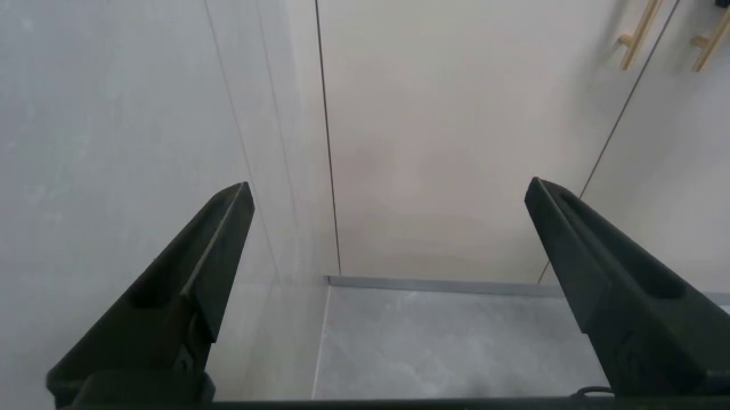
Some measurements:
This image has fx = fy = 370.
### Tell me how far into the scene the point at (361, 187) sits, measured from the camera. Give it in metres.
0.598 metres

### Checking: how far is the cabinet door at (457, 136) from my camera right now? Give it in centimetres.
52.8 centimetres

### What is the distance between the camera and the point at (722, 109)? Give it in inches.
19.2 inches

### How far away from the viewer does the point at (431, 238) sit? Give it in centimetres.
68.2 centimetres

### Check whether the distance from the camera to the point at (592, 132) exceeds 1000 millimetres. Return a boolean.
False

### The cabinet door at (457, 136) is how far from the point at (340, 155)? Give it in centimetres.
17.3 centimetres

